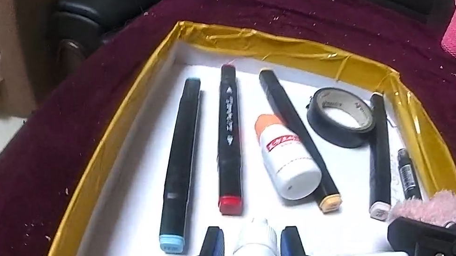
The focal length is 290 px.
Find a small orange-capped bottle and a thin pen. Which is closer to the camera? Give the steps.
Small orange-capped bottle: at (287, 157), depth ≈ 16.8 cm
Thin pen: at (408, 173), depth ≈ 20.2 cm
Comparison: 16.8 < 20.2
Closer to the camera: small orange-capped bottle
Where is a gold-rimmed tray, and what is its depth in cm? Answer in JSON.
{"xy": [104, 145], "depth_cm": 13.5}
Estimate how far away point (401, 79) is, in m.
0.341
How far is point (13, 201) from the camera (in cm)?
13.6
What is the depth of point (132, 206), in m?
0.156
